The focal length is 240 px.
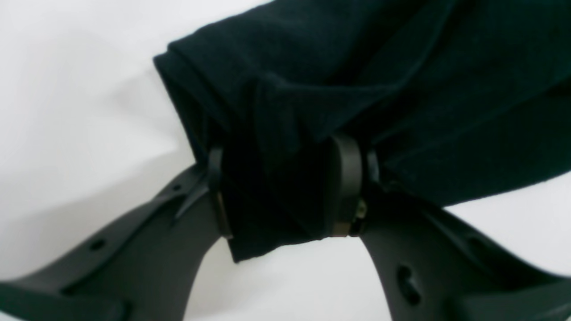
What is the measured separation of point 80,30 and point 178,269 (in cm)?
13.4

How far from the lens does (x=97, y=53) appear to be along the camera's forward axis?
0.412 feet

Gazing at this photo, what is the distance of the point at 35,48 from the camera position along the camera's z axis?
126mm

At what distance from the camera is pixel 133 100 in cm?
13.0

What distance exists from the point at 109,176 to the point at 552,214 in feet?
0.812

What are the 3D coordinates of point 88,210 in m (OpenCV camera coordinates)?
(-0.125, 0.029, 0.149)

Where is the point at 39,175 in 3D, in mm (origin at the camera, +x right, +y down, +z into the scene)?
(-151, 8, 143)

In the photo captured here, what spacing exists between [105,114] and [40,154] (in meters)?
0.050

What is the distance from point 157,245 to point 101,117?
10.7 centimetres

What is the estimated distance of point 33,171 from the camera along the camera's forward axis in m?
0.142

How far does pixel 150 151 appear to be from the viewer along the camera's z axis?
0.137 metres

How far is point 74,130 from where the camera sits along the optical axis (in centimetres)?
13.6

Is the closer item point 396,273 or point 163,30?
point 396,273

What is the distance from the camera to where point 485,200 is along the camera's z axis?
11.9cm

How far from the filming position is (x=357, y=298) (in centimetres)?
14.7

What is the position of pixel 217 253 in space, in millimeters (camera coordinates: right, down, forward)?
(-45, 56, 149)

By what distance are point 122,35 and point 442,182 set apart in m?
0.175

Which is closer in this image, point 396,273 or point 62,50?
point 396,273

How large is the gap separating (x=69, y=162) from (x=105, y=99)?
0.047m

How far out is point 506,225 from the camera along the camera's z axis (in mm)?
128
